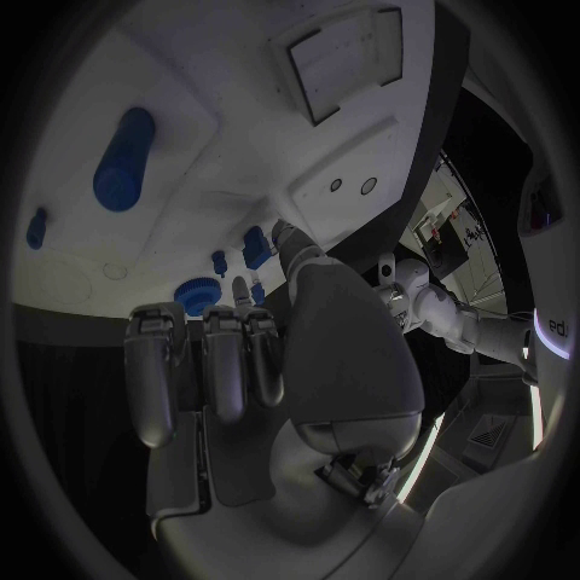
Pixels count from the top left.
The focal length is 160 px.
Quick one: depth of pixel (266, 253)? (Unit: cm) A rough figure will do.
13
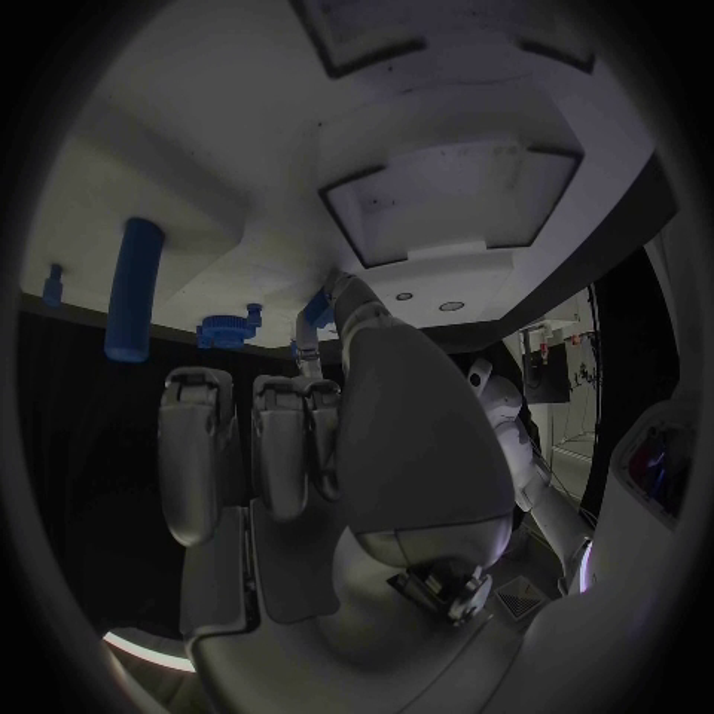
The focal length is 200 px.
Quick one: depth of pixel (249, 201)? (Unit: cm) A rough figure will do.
6
